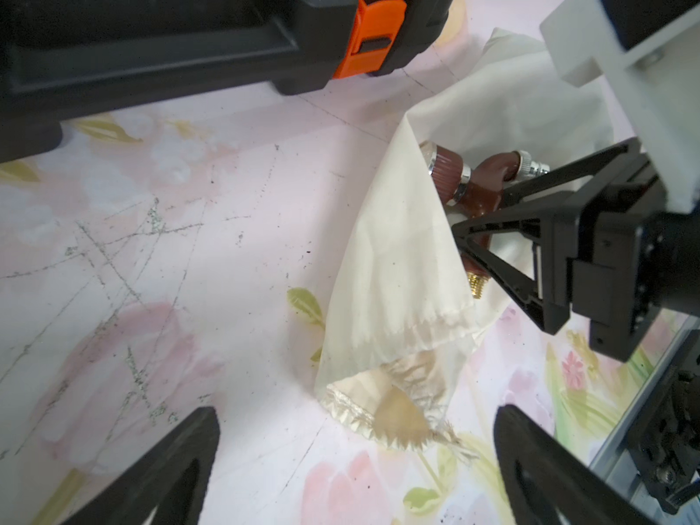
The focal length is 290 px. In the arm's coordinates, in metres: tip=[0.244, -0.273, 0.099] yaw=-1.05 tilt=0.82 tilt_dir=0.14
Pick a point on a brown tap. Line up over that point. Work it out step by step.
Brown tap: at (483, 178)
Where the gripper would land: (303, 388)
Error right in the picture ≈ 0.111 m
Error up in the picture ≈ 0.127 m
Picture right, in the arm's axes = (cos(yaw), sin(yaw)) = (cos(-1.05), sin(-1.05)) = (0.498, -0.867)
Picture up, in the arm's axes = (-sin(yaw), cos(yaw)) = (0.867, 0.498)
Move = error right * picture right + error up * picture up = 0.111 * (0.498, -0.867) + 0.127 * (0.867, 0.498) = (0.165, -0.033) m
New position = tip + move = (0.244, -0.273) + (0.165, -0.033) = (0.409, -0.306) m
Distance to move = sqrt(0.165^2 + (-0.033)^2) = 0.168 m
Lined up to begin with (within 0.02 m)? 0.168 >= 0.02, so no
